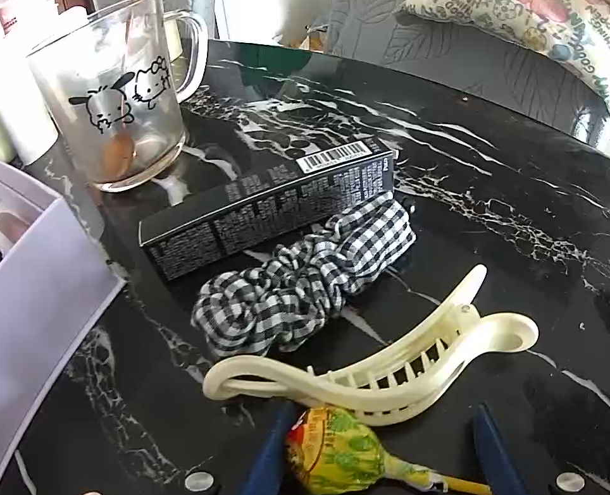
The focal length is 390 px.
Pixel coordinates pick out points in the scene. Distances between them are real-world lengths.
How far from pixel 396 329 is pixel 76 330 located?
0.465ft

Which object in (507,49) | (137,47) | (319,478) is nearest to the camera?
(319,478)

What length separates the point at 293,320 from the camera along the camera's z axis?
0.406 ft

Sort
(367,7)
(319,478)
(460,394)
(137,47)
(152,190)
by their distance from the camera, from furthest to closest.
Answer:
(367,7) > (152,190) > (137,47) > (460,394) > (319,478)

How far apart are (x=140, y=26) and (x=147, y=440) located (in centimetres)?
19.2

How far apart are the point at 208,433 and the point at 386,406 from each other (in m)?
0.064

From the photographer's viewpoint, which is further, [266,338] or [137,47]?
[137,47]

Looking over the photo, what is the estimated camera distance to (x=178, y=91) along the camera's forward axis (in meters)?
0.255

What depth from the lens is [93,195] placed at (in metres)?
0.237

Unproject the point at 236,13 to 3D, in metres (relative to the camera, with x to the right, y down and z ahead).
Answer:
(-0.408, -1.227, 1.756)

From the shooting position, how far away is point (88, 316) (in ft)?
0.524

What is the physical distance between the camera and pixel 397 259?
16.1cm

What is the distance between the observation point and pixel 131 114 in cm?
19.3

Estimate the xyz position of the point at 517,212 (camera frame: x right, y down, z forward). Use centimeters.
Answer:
(10.4, -2.0, 17.1)

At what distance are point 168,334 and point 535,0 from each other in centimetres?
38.7

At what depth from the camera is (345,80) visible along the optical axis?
0.292 meters

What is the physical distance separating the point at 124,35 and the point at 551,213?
0.237 meters

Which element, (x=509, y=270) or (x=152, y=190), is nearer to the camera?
(x=509, y=270)

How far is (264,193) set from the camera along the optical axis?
0.162m

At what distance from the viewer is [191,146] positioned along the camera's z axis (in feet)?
0.824

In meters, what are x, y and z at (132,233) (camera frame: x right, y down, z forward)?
(-0.096, -0.010, 0.200)

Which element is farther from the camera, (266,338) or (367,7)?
(367,7)

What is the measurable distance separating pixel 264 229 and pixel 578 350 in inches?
5.53
